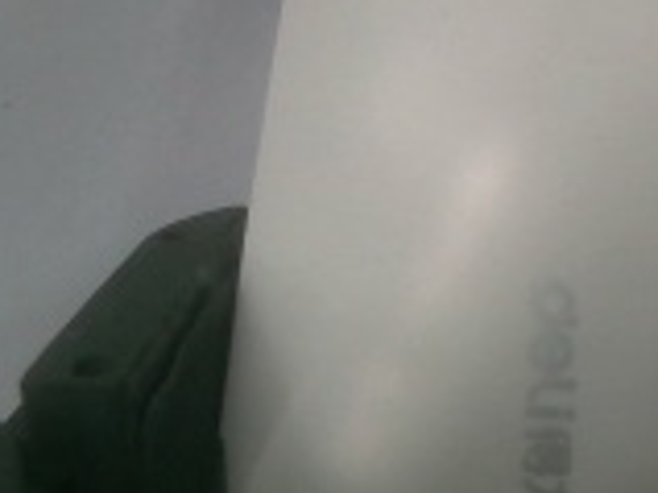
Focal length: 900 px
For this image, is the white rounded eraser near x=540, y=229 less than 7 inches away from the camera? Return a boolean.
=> True
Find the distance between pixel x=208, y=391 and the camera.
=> ~3.2 inches
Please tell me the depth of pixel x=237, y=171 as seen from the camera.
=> ~5.0 inches
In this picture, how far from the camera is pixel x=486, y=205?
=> ~3.4 inches
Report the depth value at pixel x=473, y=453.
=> ~3.2 inches
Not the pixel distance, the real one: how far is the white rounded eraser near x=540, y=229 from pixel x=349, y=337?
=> ~0.8 inches
